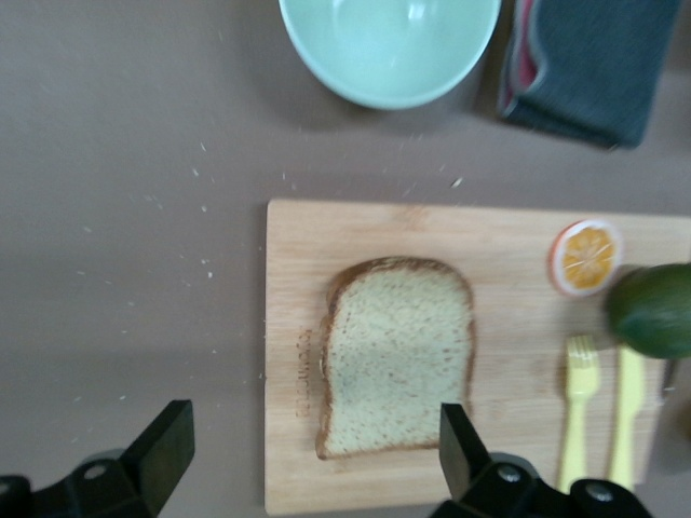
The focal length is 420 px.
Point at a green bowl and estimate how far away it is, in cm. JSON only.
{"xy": [389, 44], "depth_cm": 25.8}
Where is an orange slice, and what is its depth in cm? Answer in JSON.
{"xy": [585, 258], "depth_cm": 30.6}
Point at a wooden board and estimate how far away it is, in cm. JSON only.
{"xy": [507, 243], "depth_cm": 29.9}
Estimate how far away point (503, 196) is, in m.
0.305
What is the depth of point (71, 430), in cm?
29.1
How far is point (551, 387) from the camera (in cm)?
33.0
